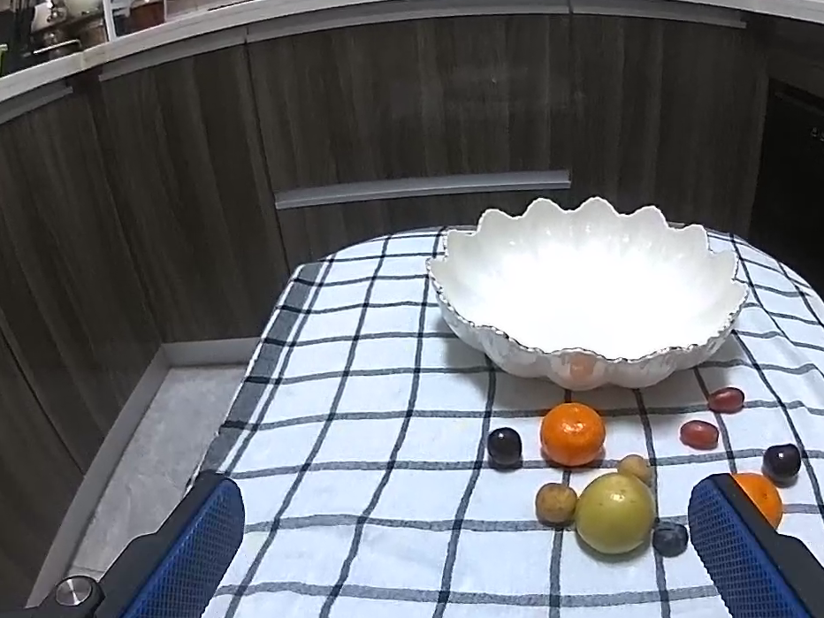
Q: What distance separates the white scalloped bowl from the camera, in inches? Roughly is fine. Spell it out.
A: twenty-one inches
Q: Does the orange at (x=572, y=430) stretch wider than 0.73 inches?
A: yep
Q: How far from the camera would you say the yellow-green round fruit at (x=616, y=505) is, in inches? Roughly is fine. Spell it out.
A: eleven inches
